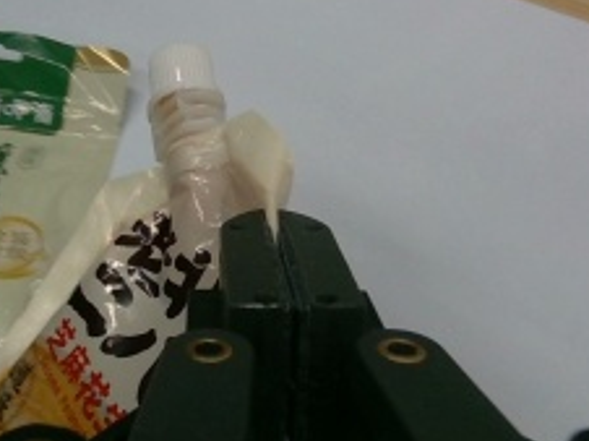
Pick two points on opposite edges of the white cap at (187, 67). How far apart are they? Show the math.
True size: about 1.9 cm
Edge pixels: (148, 78), (209, 62)
Apparent size = sqrt((209 - 148)^2 + (78 - 62)^2) = 63 px
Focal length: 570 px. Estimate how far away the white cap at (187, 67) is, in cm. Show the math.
Distance from the camera = focal length * true size / apparent size = 570 * 1.9 / 63 = 17.2 cm
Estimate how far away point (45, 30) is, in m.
0.317
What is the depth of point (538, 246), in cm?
23.3
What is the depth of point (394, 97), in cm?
28.8
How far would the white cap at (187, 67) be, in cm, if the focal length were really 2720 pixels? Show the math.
Distance from the camera = focal length * true size / apparent size = 2720 * 1.9 / 63 = 82.0 cm
